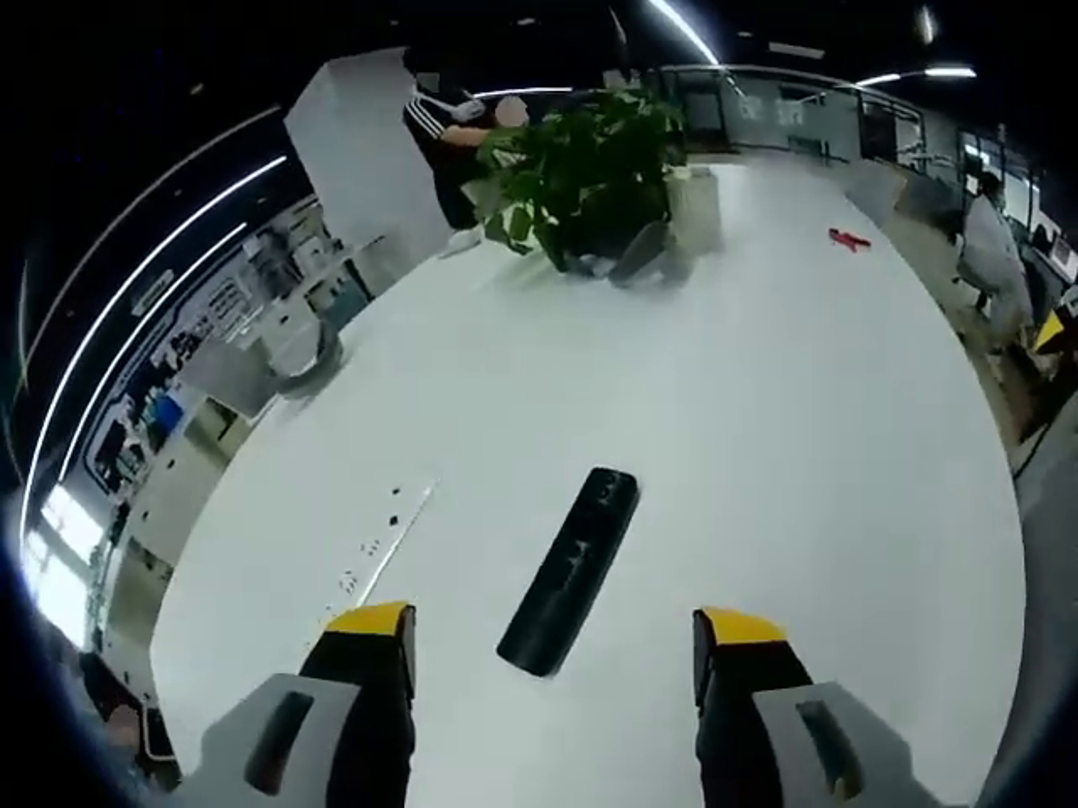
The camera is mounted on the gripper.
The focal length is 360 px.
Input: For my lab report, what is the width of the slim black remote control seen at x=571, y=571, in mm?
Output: ~40 millimeters
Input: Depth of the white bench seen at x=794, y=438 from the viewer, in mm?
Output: ~239 millimeters
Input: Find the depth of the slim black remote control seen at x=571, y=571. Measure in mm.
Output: ~218 millimeters
